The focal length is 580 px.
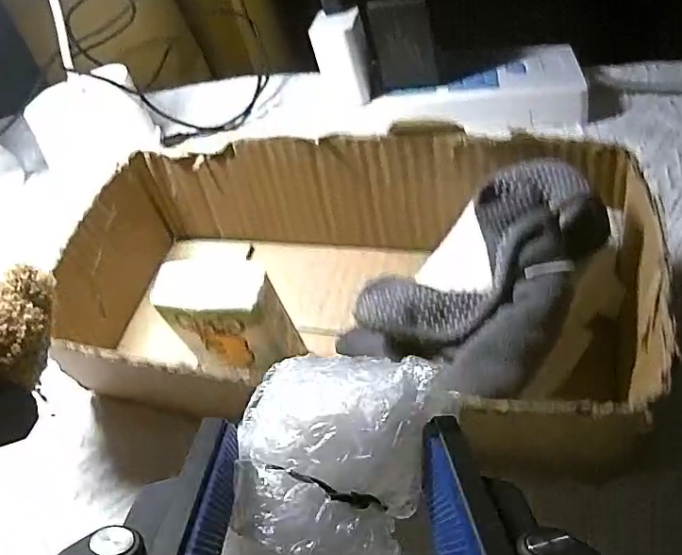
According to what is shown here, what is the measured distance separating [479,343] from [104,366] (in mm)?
149

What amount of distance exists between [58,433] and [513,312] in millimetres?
231

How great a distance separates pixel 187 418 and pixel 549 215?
184 millimetres

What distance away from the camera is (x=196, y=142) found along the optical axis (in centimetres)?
43.8

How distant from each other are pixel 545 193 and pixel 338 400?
5.32 inches

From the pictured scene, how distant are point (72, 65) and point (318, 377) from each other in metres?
0.384

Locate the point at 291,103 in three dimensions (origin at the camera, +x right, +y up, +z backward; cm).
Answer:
(-3.9, 13.9, -44.7)

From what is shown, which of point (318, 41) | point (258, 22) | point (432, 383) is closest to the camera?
point (432, 383)

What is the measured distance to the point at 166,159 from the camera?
0.305 metres

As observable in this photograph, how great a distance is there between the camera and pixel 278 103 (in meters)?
0.452

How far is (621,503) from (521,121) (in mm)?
255

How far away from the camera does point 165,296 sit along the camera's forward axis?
8.82 inches

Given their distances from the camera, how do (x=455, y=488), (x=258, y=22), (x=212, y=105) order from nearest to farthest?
(x=455, y=488)
(x=212, y=105)
(x=258, y=22)

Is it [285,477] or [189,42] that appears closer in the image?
[285,477]

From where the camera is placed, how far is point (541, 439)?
0.177m

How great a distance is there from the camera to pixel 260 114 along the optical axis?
0.444m

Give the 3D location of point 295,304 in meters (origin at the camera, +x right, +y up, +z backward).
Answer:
(-0.023, -0.014, -0.295)

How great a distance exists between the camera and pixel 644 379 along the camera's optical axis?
0.565 feet

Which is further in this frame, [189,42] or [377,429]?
[189,42]

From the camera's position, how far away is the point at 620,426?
0.158 m

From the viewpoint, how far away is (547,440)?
0.584ft

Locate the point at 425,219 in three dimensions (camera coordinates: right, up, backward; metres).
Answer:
(0.042, 0.029, -0.285)

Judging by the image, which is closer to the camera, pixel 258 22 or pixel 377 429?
pixel 377 429
